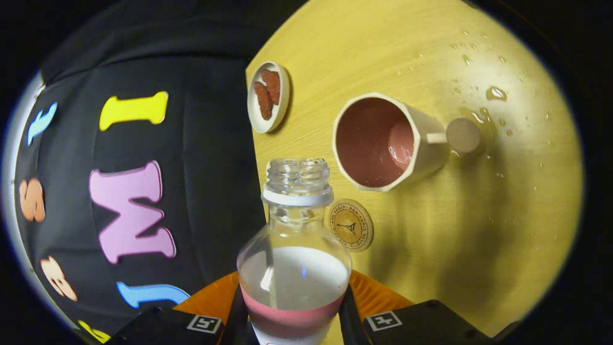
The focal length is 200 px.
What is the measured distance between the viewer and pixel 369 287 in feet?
0.323

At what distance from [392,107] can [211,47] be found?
37.61 inches

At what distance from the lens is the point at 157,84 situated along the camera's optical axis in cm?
57.9

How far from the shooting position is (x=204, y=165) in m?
0.622

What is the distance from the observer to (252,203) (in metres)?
0.673

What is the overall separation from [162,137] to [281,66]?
1.611ft

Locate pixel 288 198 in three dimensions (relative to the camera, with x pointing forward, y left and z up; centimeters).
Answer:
(8.8, 0.8, -1.3)

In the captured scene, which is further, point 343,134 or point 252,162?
point 252,162

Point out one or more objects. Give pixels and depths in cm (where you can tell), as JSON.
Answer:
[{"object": "table", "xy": [418, 34]}, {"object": "cup", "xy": [388, 142], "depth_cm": 22.9}, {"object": "small dish", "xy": [268, 97], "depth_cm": 45.7}, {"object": "bottle", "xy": [293, 266], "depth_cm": 8.4}, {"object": "round coaster", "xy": [351, 225], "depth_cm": 31.2}]

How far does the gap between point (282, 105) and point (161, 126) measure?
1.633 ft

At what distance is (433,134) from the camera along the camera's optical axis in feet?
0.418

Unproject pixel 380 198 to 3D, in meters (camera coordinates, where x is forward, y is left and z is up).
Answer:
(0.266, -0.104, -0.040)

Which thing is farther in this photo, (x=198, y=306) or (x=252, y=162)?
(x=252, y=162)

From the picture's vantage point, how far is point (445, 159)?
0.179 metres

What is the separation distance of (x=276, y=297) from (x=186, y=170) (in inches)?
25.30

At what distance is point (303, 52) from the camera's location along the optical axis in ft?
1.128

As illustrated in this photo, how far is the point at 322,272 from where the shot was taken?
8.5 centimetres

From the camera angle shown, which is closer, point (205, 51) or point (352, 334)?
point (352, 334)
